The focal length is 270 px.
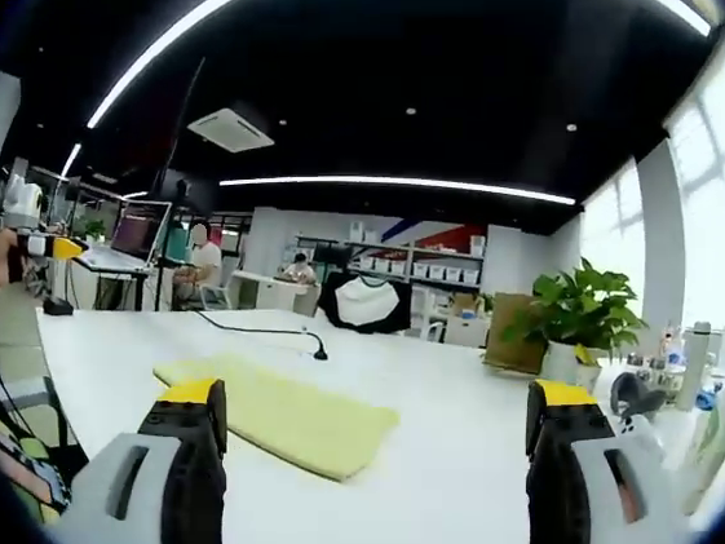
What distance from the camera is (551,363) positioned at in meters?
0.580

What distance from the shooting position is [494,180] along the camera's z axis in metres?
3.447

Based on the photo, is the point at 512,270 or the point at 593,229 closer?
the point at 593,229

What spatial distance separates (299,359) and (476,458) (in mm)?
468

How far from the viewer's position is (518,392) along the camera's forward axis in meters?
0.543

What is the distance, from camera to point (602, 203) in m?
2.506

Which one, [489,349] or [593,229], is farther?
[593,229]

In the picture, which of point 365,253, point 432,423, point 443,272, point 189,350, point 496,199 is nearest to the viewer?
point 432,423

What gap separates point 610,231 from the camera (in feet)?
7.608

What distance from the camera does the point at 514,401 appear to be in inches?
19.27

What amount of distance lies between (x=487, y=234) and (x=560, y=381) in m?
4.988

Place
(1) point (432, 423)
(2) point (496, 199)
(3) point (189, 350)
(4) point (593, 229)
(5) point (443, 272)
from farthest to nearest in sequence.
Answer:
1. (5) point (443, 272)
2. (2) point (496, 199)
3. (4) point (593, 229)
4. (3) point (189, 350)
5. (1) point (432, 423)

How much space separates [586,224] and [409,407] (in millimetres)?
4294

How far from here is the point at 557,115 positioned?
174.6 cm

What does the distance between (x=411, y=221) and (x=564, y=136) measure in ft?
12.054

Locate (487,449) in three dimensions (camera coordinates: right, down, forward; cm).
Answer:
(17.5, 25.8, 30.2)

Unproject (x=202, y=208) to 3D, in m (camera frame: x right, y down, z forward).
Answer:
(-1.425, -0.542, 2.071)

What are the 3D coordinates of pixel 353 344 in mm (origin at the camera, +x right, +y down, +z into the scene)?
(-33, 250, 920)

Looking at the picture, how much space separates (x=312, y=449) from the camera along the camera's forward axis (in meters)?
0.272

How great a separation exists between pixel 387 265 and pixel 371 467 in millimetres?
5229

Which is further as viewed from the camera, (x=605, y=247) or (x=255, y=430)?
(x=605, y=247)

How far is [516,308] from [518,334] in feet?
0.541

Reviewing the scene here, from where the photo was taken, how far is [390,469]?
0.843 feet
